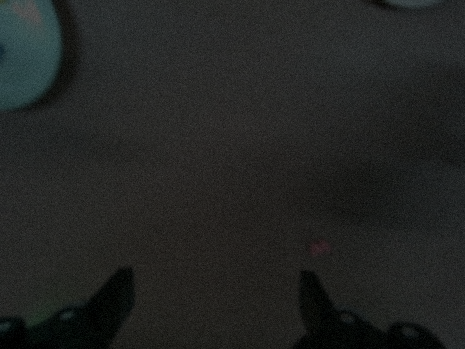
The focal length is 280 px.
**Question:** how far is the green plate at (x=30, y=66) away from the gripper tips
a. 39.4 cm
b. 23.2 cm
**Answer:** a

